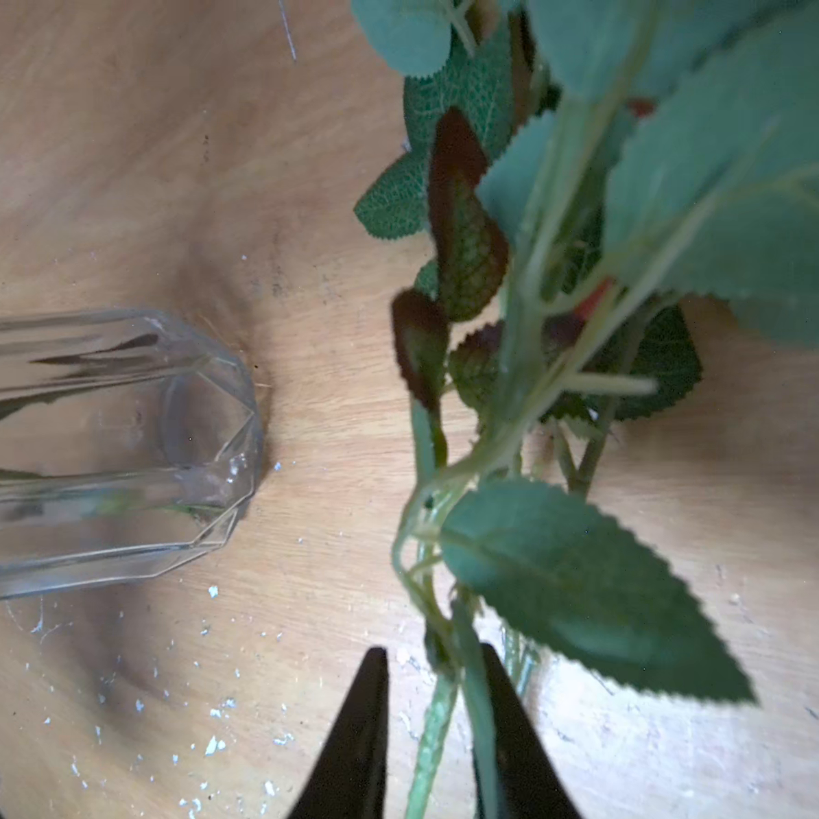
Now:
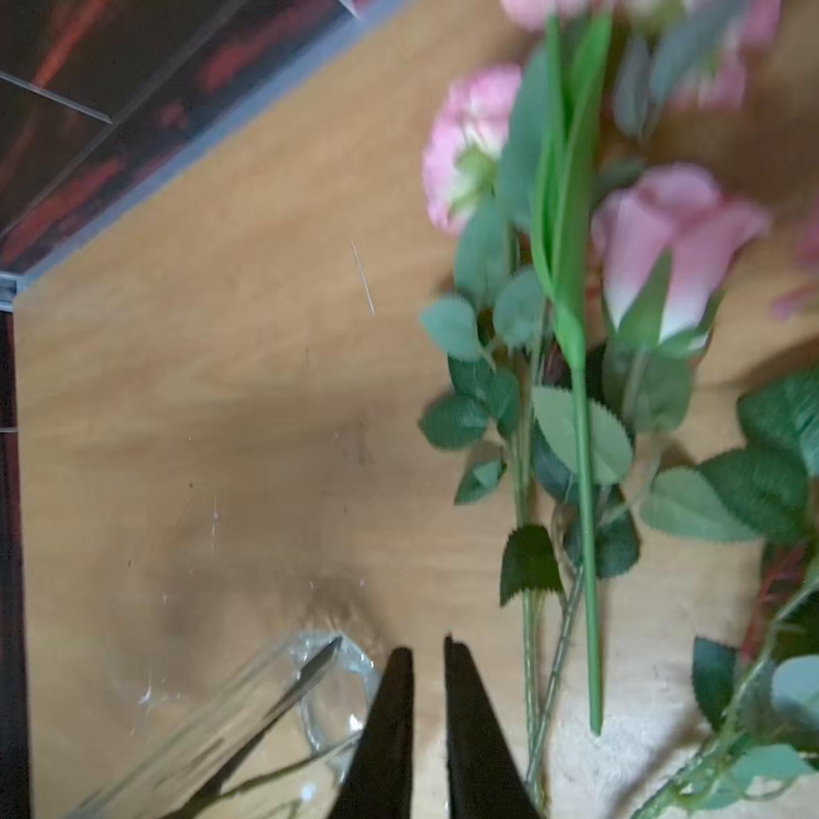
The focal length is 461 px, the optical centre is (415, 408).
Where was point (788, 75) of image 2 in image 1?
out of view
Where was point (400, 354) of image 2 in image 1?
[331, 113]
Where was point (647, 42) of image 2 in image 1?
out of view
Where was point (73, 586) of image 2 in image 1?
out of view
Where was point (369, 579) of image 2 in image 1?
[285, 463]
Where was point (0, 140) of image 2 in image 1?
out of view
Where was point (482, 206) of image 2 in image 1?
out of view
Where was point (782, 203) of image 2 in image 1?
out of view
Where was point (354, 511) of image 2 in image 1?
[266, 367]
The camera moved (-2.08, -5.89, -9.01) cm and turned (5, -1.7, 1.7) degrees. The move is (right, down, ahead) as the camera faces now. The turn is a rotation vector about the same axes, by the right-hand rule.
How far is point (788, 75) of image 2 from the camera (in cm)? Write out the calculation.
Same point in image 1: out of view, so can't triangulate
Estimated depth ≈ 17.6 cm
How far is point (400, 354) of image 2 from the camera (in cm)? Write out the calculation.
Same point in image 1: (331, 113)
Lens distortion: small, but non-square pixels can throw off triangulation
Estimated depth ≈ 27.6 cm
